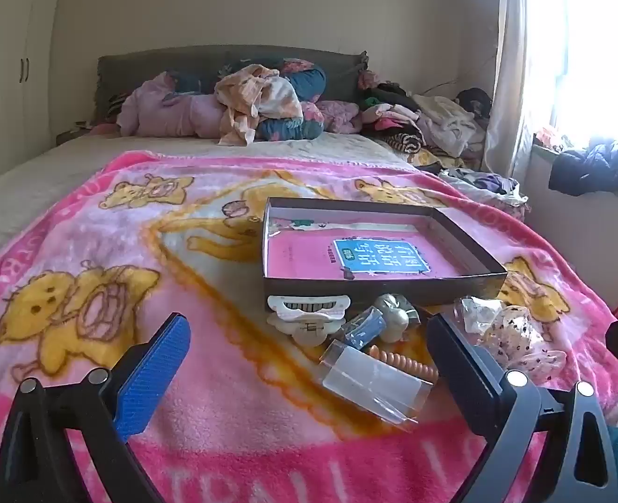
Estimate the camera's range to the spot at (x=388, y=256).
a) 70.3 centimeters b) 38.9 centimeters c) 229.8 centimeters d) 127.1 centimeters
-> b) 38.9 centimeters
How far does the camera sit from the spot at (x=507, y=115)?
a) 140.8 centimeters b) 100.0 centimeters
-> a) 140.8 centimeters
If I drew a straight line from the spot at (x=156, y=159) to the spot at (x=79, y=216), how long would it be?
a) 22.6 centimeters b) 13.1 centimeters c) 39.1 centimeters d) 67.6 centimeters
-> c) 39.1 centimeters
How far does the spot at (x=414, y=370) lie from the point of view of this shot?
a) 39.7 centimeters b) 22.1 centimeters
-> b) 22.1 centimeters
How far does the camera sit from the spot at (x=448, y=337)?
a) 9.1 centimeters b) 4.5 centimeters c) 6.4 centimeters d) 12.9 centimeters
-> a) 9.1 centimeters
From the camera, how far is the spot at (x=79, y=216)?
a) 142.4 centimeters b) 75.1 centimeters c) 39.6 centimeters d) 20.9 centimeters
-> c) 39.6 centimeters
